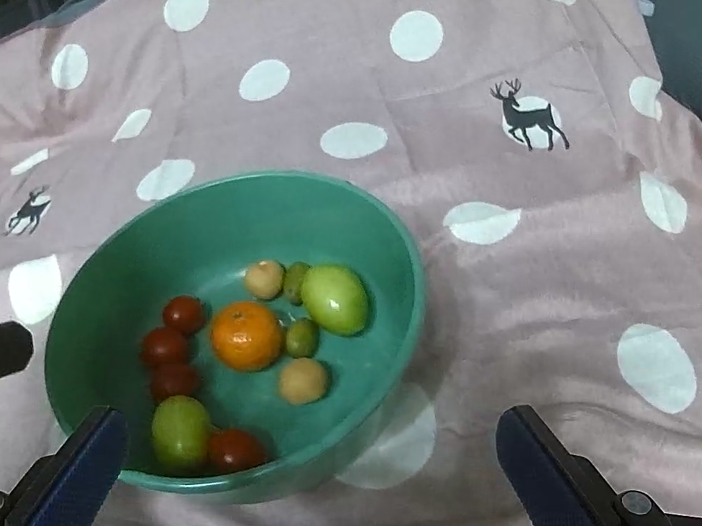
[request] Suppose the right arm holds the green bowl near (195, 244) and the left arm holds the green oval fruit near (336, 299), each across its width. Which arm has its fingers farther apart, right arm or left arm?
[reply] right arm
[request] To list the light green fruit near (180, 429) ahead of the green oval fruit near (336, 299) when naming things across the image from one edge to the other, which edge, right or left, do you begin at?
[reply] left
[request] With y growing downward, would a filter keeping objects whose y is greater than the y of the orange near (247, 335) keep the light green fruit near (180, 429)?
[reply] yes
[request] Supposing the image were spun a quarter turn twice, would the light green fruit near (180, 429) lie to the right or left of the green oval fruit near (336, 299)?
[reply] right
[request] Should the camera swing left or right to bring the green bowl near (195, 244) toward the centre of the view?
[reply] left
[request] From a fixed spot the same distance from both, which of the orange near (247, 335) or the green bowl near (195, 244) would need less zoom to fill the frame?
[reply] the green bowl
